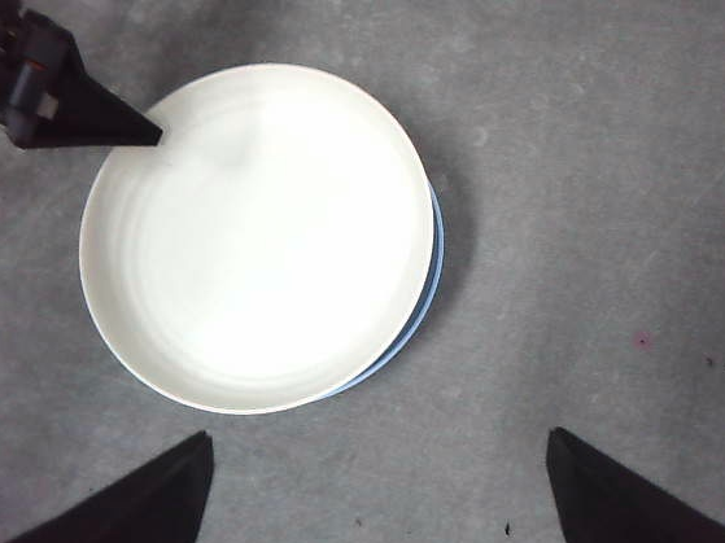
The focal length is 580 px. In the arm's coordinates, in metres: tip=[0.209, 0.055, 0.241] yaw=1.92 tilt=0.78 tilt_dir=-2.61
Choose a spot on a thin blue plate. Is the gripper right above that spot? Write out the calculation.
Thin blue plate: at (428, 292)
Going straight down, the gripper lands at: (444, 512)
Gap right in the picture ≈ -0.005 m
Gap up in the picture ≈ 0.122 m
Picture right, in the arm's axes = (cos(yaw), sin(yaw)) = (cos(1.92), sin(1.92)) = (-0.342, 0.940)
Picture up, in the arm's axes = (-sin(yaw), cos(yaw)) = (-0.940, -0.342)
Move = gap right · picture right + gap up · picture up = -0.005 · (-0.342, 0.940) + 0.122 · (-0.940, -0.342) = (-0.113, -0.046) m
Target = tip + move = (0.209, 0.055) + (-0.113, -0.046) = (0.096, 0.009) m
Distance to move = √((-0.113)² + (-0.046)²) = 0.122 m
Lined up (within 0.02 m)? 0.122 ≥ 0.02, so no
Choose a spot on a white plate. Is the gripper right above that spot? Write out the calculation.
White plate: at (260, 240)
Going straight down, the gripper lands at: (444, 512)
Gap right in the picture ≈ -0.110 m
Gap up in the picture ≈ 0.160 m
Picture right, in the arm's axes = (cos(yaw), sin(yaw)) = (cos(1.92), sin(1.92)) = (-0.342, 0.940)
Picture up, in the arm's axes = (-sin(yaw), cos(yaw)) = (-0.940, -0.342)
Move = gap right · picture right + gap up · picture up = -0.110 · (-0.342, 0.940) + 0.160 · (-0.940, -0.342) = (-0.113, -0.158) m
Target = tip + move = (0.209, 0.055) + (-0.113, -0.158) = (0.096, -0.103) m
Distance to move = √((-0.113)² + (-0.158)²) = 0.194 m
Lined up (within 0.02 m)? 0.194 ≥ 0.02, so no
